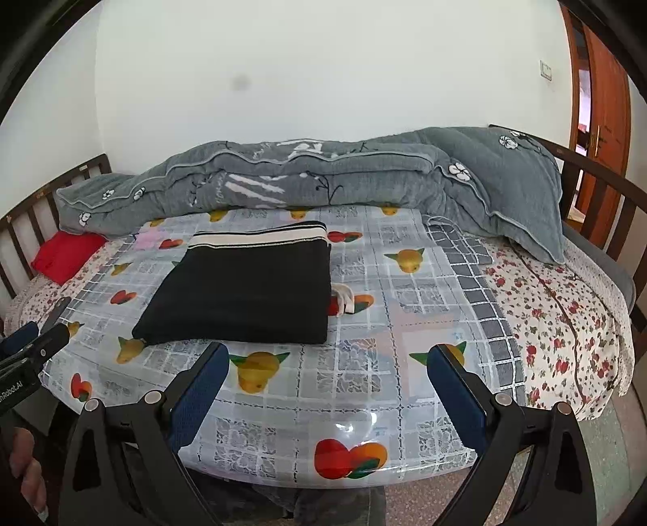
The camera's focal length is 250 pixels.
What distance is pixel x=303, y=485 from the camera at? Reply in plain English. The estimated depth of pixel x=303, y=485 from the camera is 20.8 centimeters.
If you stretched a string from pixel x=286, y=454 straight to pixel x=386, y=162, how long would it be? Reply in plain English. The distance of pixel x=286, y=454 from pixel x=386, y=162 is about 61.9 centimeters.
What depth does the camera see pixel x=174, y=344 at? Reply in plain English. The depth of pixel x=174, y=344 is 32.6 centimeters.
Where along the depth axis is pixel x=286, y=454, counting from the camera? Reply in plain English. Pixel x=286, y=454 sits 22.7 centimeters from the camera.
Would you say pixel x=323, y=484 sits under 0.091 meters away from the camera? No
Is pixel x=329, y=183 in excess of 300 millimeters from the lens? Yes
